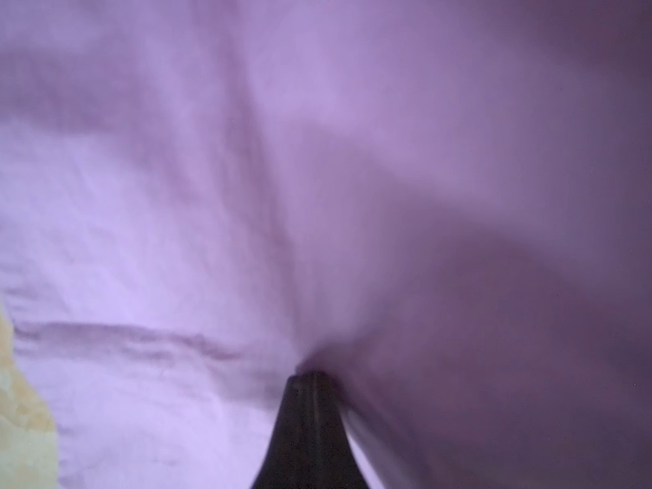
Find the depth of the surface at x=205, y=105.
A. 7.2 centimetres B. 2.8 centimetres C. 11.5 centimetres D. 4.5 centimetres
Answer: A
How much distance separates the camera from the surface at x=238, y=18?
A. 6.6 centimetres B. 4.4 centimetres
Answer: A
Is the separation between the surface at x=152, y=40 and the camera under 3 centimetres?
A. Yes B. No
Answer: B
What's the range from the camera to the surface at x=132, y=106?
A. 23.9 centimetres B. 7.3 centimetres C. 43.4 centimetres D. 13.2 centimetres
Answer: B
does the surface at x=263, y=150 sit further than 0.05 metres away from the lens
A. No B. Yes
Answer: B
